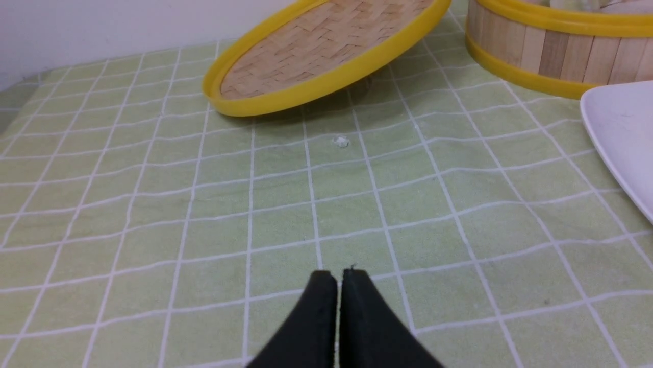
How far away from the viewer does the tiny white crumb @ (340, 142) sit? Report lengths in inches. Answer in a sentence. Along the camera's viewing axis, the tiny white crumb @ (340, 142) is 15.6 inches out.
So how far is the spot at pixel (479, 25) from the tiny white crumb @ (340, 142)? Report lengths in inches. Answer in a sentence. The vector from the spot at pixel (479, 25) to the tiny white crumb @ (340, 142) has a length of 7.2 inches.
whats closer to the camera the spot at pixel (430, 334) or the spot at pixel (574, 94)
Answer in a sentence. Of the two, the spot at pixel (430, 334) and the spot at pixel (574, 94), the one nearest the camera is the spot at pixel (430, 334).
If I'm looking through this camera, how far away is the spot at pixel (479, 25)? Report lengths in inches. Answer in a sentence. The camera is separated from the spot at pixel (479, 25) by 17.4 inches.
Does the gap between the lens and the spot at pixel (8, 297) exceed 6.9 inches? yes
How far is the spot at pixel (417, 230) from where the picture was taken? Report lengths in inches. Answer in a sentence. By my estimate, the spot at pixel (417, 230) is 12.2 inches from the camera.
